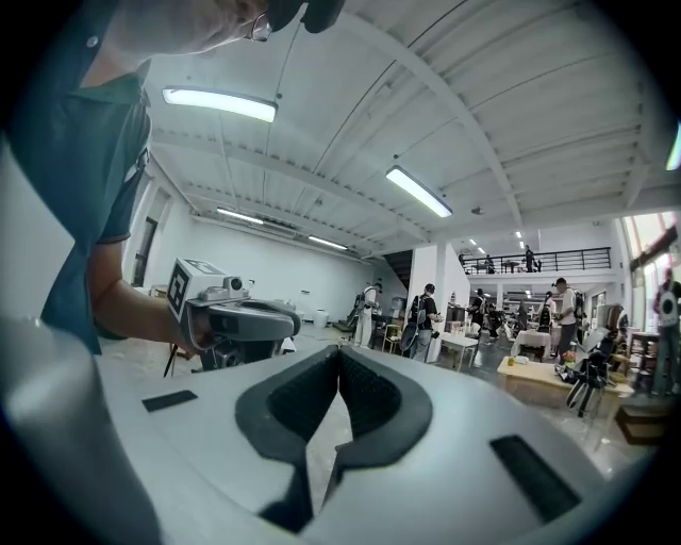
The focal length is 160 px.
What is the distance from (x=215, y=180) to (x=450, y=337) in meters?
5.12

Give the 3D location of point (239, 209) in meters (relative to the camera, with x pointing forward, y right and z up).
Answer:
(3.447, -2.538, 1.481)

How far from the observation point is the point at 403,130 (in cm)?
118.2

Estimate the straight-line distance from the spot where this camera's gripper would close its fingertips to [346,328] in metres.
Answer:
5.20

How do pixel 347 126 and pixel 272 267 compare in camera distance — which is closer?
pixel 347 126

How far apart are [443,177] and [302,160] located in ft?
6.00

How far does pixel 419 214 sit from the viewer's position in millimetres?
2666

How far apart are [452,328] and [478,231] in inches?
70.40

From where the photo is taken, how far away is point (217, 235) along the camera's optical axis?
3.92 m

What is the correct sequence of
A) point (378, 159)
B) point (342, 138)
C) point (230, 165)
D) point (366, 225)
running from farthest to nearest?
point (366, 225) → point (230, 165) → point (378, 159) → point (342, 138)

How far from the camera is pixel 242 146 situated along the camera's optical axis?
1.59 meters

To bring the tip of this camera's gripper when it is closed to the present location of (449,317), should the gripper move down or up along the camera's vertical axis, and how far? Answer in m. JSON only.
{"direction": "down", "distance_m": 1.048}

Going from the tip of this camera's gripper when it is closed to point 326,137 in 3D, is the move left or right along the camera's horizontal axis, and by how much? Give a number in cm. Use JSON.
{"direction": "left", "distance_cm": 16.2}

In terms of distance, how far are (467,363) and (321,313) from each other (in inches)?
159.92

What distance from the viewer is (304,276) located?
4.93 metres

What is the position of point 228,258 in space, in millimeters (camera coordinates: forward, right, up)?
(4060, -3301, 299)

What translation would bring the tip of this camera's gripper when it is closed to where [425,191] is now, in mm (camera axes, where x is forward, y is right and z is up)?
(1488, 962, 939)

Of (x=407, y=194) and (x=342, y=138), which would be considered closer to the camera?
(x=342, y=138)

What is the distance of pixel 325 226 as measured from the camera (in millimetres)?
3995

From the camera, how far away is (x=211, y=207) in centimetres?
354.6

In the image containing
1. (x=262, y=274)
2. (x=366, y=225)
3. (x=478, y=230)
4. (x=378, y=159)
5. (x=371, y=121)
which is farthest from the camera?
(x=262, y=274)

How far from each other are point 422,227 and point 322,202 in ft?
7.01

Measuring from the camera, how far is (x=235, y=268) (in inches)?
163.48

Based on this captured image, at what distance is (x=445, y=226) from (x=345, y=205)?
6.716 feet

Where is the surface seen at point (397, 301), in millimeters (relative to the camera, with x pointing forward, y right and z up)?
(4737, 1736, -1039)

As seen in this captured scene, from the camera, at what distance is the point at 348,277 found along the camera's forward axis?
17.861ft

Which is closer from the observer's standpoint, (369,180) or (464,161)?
(464,161)
